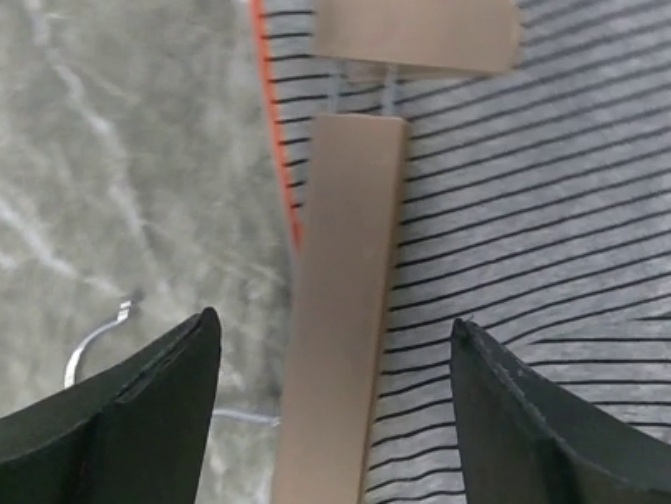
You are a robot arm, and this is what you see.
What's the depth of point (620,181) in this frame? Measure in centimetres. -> ~19.3 centimetres
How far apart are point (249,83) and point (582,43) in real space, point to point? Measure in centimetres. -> ~10.5 centimetres
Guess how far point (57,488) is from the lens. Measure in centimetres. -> ~7.3 centimetres
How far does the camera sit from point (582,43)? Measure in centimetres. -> ~19.5 centimetres
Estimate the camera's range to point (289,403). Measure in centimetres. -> ~19.8 centimetres
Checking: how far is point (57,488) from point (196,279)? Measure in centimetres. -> ~14.4 centimetres
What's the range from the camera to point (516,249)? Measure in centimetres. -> ~19.8 centimetres
